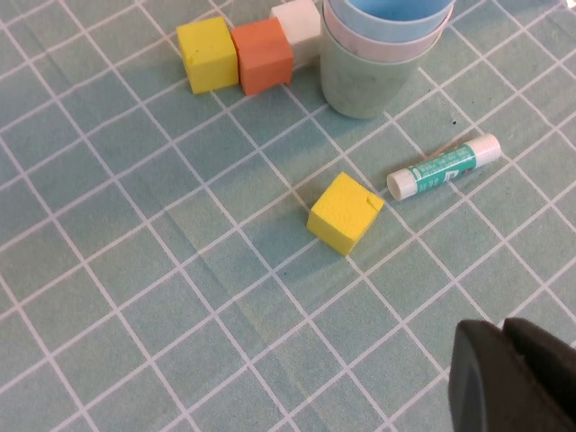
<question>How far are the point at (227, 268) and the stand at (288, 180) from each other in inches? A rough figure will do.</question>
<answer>I don't see the stand anywhere in the frame.</answer>
<question>Find the white block and give the pixel.</question>
<answer>(297, 20)</answer>
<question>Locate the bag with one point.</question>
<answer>I can't tell, because I don't see any bag.</answer>
